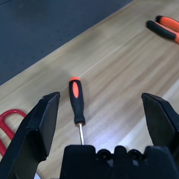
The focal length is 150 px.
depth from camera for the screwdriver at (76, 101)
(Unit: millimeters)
~245 mm
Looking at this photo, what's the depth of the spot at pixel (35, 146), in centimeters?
~8.3 cm
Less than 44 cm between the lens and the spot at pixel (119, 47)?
yes
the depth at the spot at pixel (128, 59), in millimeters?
~304 mm
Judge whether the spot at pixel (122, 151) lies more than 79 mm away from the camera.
no
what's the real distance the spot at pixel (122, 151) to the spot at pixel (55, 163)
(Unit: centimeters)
~18.0 cm
